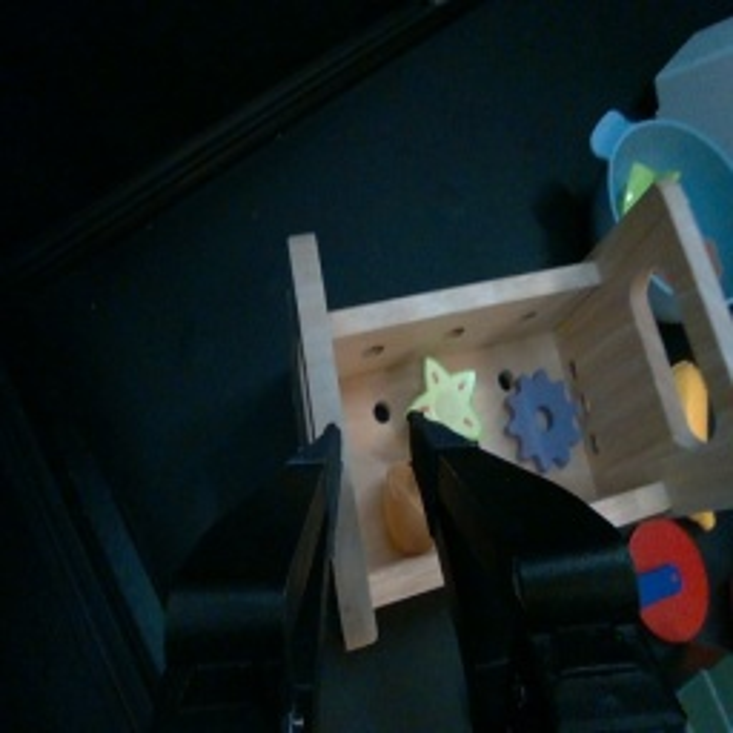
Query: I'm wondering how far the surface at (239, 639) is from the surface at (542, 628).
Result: 2 inches
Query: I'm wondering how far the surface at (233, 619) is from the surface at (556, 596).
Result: 2 inches
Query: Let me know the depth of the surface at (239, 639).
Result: 3 inches
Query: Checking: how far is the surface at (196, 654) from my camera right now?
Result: 3 inches
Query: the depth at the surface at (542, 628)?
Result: 3 inches
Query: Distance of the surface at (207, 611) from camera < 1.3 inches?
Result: no
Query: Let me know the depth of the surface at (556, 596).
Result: 3 inches
